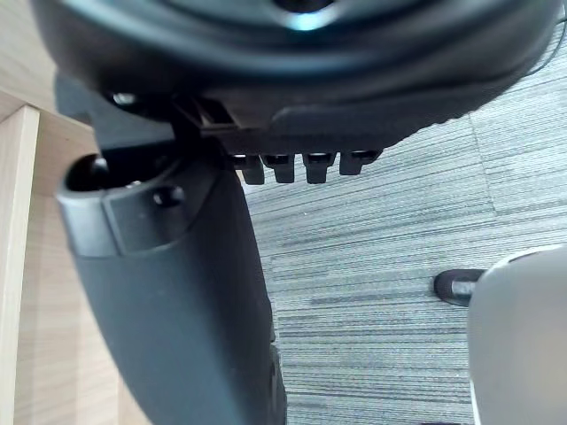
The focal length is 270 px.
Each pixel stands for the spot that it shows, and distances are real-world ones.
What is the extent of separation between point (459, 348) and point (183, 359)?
1.986 ft

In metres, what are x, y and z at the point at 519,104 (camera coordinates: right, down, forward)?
(0.462, -0.223, 0.531)

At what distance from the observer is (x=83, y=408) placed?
1.548 ft

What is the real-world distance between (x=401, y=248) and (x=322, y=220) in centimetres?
19.2

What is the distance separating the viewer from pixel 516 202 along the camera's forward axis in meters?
0.506

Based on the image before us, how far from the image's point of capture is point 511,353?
0.138m

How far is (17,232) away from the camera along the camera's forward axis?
338mm

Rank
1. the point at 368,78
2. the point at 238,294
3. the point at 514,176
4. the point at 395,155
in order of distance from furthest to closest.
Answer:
1. the point at 395,155
2. the point at 514,176
3. the point at 238,294
4. the point at 368,78

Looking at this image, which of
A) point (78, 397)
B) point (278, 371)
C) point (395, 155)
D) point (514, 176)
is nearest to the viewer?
point (278, 371)

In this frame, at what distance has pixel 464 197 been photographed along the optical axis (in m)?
0.546

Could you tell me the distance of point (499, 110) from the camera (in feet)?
1.791

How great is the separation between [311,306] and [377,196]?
1.004ft

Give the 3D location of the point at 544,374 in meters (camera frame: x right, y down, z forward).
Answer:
(0.120, 0.075, 0.122)

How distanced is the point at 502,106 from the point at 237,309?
700mm

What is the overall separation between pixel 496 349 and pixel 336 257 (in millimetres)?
493

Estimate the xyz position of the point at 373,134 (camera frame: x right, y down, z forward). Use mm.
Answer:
(21, -20, 65)

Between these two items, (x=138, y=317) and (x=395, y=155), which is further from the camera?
(x=395, y=155)

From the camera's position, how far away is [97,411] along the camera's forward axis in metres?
0.496

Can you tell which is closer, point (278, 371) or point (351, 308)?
point (278, 371)

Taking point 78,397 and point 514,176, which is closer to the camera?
point 78,397

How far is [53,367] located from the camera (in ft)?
1.401

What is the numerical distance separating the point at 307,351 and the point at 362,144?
0.650 meters

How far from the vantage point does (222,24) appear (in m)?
0.039
